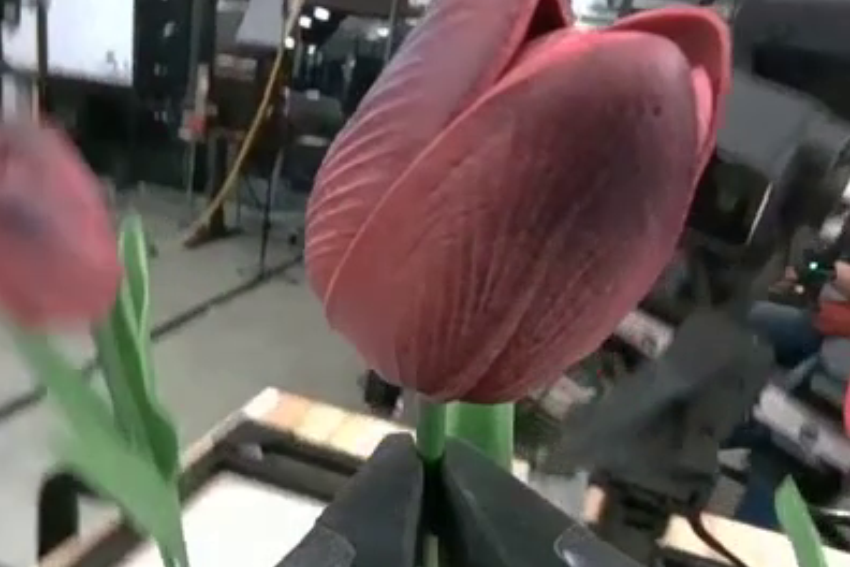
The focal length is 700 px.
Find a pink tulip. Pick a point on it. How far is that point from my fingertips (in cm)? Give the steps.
Where the fingertips would meet: at (428, 472), depth ≈ 11.0 cm
Pink tulip: at (524, 142), depth ≈ 7.8 cm
Forward = object depth - fingertip depth = 7.8 - 11.0 = -3.2 cm
Right of the fingertips ≈ 0.8 cm
Down from the fingertips ≈ -4.2 cm
Distance = √(forward² + right² + down²) = √((-3.2)² + 0.8² + (-4.2)²) = 5.3 cm
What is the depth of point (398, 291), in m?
0.086
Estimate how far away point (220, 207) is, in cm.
460.1
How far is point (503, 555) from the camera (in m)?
0.068
